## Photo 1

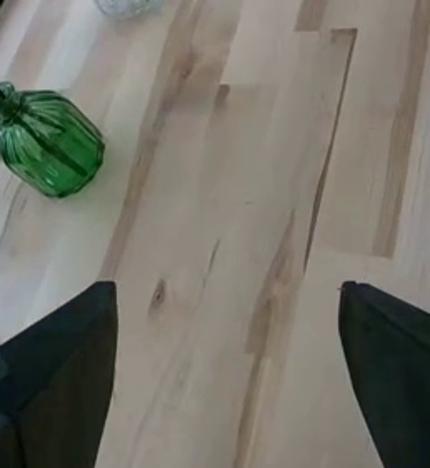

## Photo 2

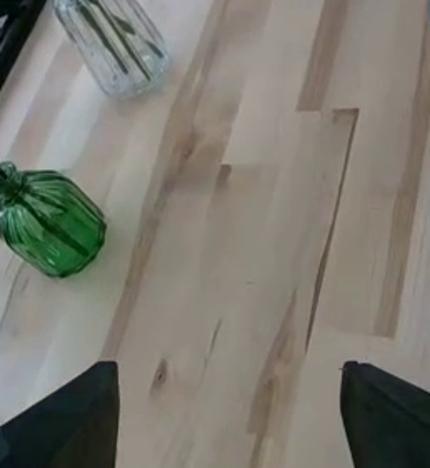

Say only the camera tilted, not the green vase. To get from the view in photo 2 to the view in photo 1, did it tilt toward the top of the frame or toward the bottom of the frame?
toward the bottom of the frame

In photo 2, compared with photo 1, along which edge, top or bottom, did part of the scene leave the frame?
bottom

